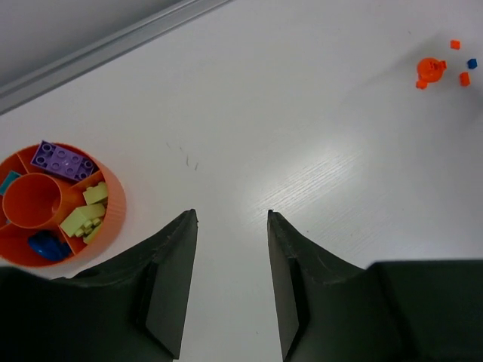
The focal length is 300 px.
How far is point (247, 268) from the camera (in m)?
0.439
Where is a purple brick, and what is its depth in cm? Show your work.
Pixel: (59, 161)
Opposite edges: (58, 175), (69, 150)
Apparent size = √((69 − 58)² + (175 − 150)²) = 27 px
Physical size ≈ 3.3 cm
Depth = focal length × physical size / apparent size = 300 × 3.3 / 27 = 36.7 cm
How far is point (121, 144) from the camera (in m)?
0.465
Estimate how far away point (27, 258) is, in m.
0.356
